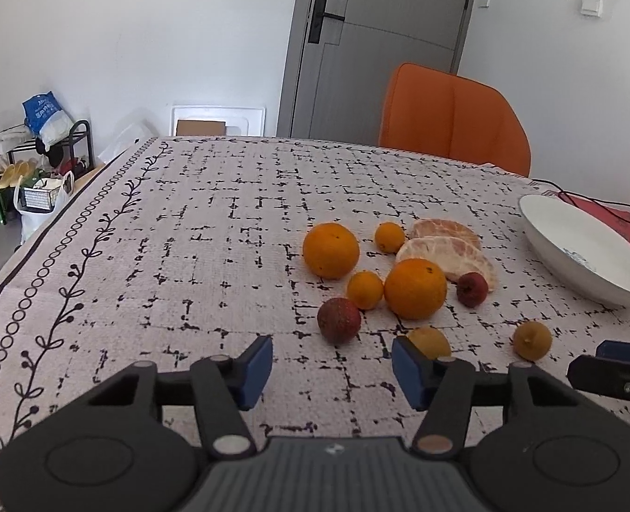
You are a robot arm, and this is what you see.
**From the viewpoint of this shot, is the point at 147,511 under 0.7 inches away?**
No.

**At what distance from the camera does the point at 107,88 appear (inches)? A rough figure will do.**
About 53 inches from the camera.

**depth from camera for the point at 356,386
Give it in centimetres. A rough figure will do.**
Roughly 17 centimetres from the viewpoint.

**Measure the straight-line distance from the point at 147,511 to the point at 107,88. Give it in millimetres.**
Roughly 1878 millimetres.

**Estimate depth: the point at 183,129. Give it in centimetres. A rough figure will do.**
Looks like 151 centimetres.

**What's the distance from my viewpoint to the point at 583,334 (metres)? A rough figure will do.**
The point at 583,334 sits about 0.22 metres away.

